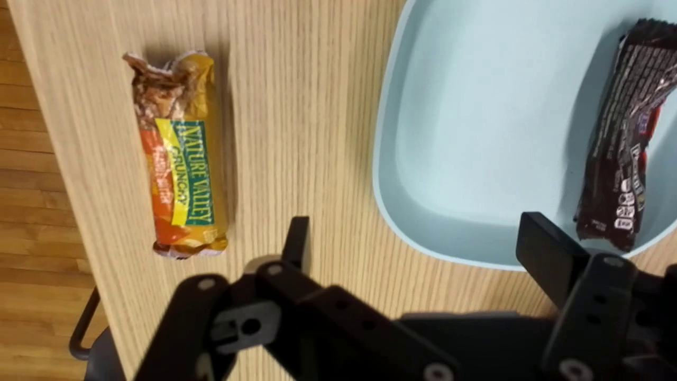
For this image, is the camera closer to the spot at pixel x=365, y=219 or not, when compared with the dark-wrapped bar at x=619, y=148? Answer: No
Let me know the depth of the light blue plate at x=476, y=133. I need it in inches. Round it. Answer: 9 inches
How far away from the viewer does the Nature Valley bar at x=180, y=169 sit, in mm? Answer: 212 millimeters
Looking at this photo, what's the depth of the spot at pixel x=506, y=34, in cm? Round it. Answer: 20 centimeters
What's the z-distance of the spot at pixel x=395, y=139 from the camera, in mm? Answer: 227 millimeters
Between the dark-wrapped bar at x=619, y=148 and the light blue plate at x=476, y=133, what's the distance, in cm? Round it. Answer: 7 centimeters
